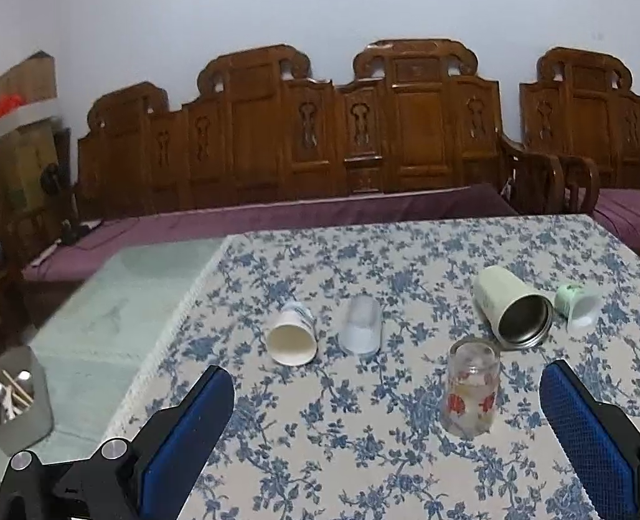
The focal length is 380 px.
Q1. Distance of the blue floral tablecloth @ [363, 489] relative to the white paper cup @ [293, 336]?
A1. 23.6 centimetres

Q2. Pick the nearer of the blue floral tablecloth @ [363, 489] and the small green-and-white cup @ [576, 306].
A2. The blue floral tablecloth

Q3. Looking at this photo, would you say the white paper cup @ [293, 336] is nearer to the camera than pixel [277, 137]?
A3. Yes

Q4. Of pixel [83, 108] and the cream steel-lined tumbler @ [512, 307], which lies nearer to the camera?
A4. The cream steel-lined tumbler @ [512, 307]

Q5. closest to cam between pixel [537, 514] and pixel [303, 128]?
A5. Pixel [537, 514]

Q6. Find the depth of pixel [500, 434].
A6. 36.8 centimetres

